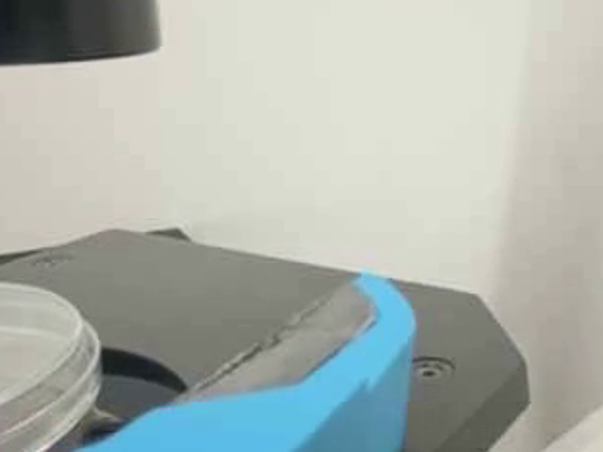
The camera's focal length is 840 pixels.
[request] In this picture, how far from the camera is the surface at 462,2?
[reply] 12.9 inches
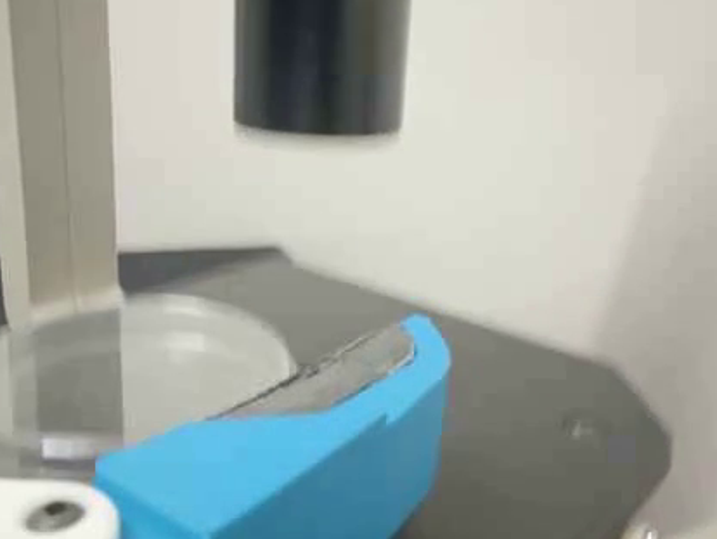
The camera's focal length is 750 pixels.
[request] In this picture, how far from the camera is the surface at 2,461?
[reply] 5.7 inches
